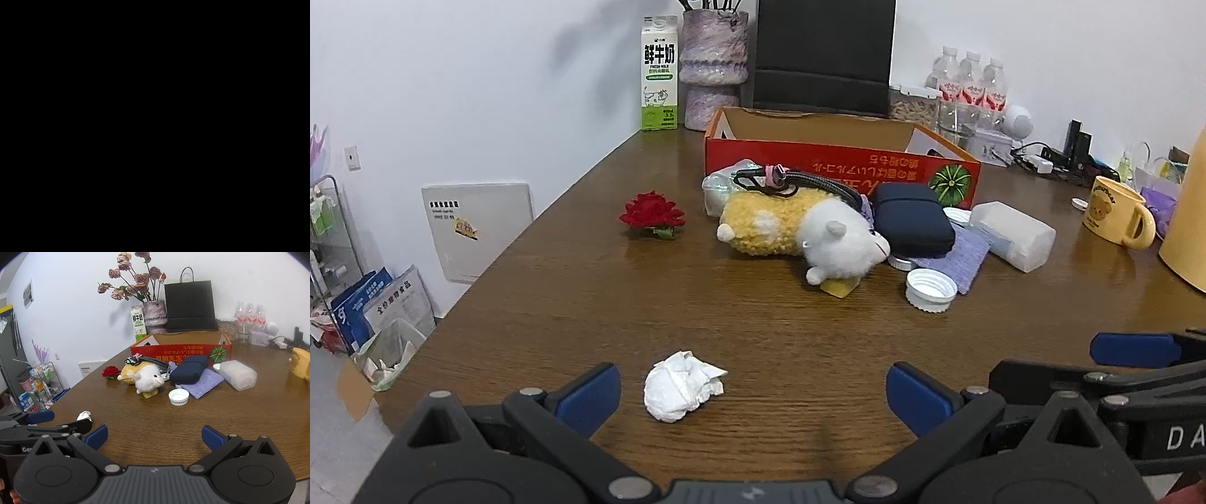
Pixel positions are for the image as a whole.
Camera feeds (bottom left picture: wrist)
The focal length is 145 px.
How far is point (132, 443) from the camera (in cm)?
22.9
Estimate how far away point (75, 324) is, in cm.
108.7
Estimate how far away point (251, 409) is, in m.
0.243
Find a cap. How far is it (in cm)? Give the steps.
Location: (178, 397)
Opposite edges: (169, 399), (189, 395)
Size in the image = √((189 - 169)² + (399 - 395)²) = 20 px
Physical size ≈ 4.2 cm
Depth = focal length · physical size / size in the image = 145 · 4.2 / 20 = 30.4 cm
